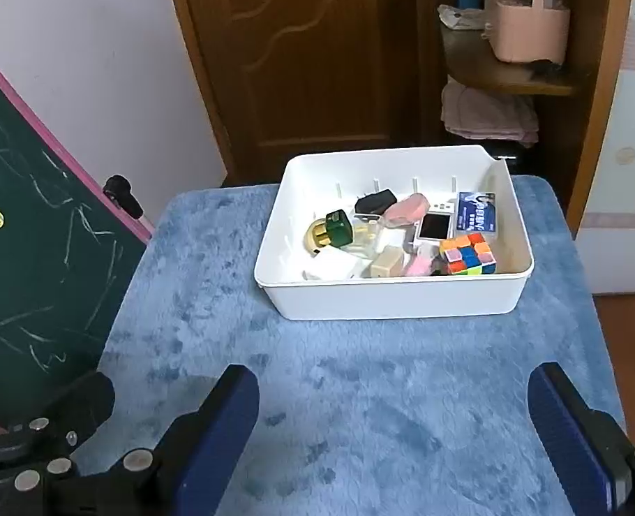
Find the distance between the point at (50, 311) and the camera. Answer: Approx. 629 millimeters
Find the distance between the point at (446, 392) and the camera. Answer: Approx. 425 millimeters
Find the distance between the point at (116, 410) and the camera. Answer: Approx. 490 millimeters
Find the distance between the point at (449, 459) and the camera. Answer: Approx. 375 millimeters
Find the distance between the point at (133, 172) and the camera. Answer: Approx. 1215 millimeters
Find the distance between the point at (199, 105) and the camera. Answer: Approx. 1554 millimeters
